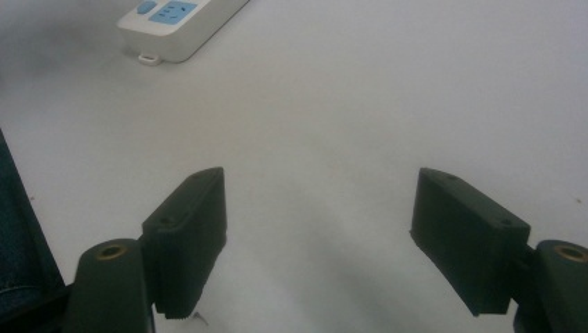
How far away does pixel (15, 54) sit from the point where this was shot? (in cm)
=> Around 30.6 cm
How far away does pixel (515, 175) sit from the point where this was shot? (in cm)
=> Around 17.0 cm
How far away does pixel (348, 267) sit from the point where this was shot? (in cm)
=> Around 15.3 cm
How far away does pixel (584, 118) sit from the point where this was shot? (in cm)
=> Around 18.6 cm
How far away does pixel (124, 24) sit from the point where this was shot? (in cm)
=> Around 26.1 cm
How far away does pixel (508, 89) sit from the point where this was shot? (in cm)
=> Around 20.6 cm
